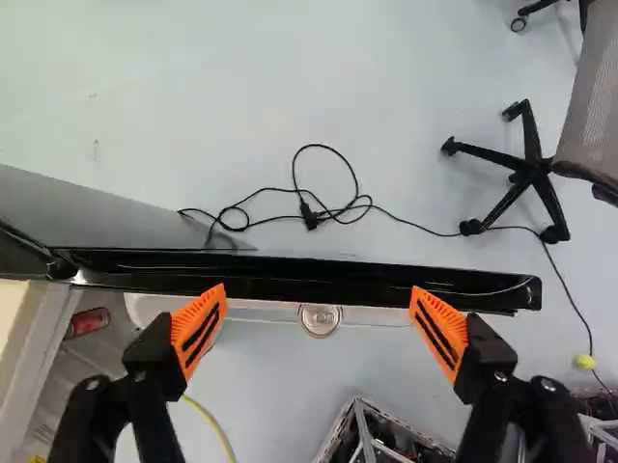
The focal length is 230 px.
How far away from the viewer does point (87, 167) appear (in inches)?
41.29

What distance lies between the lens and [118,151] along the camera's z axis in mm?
1053

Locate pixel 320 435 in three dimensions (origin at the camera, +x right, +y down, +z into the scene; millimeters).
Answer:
(9, 819, 961)

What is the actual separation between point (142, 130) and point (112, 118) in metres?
0.17

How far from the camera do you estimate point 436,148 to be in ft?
3.43

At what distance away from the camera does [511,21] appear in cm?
107.8

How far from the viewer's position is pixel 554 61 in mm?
1070

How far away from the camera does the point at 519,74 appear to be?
41.91 inches

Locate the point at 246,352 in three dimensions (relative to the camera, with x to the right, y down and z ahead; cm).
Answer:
(-30.4, 47.7, 98.3)

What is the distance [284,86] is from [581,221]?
151.1cm

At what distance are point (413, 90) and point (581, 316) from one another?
1.28 meters

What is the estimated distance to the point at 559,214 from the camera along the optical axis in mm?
910

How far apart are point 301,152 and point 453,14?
3.314 feet

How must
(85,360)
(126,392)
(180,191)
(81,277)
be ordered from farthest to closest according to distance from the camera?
(180,191)
(85,360)
(81,277)
(126,392)

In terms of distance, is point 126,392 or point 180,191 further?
point 180,191

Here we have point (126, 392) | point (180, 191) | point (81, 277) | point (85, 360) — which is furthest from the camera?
point (180, 191)

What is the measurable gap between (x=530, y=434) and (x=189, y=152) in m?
1.27

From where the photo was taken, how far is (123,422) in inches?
4.18

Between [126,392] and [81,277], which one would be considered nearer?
[126,392]

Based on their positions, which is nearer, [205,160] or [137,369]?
[137,369]

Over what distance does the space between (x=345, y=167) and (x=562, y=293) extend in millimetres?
1132

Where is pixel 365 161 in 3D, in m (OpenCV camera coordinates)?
(0.215, -0.361, 1.045)

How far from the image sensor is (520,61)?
1.07 m
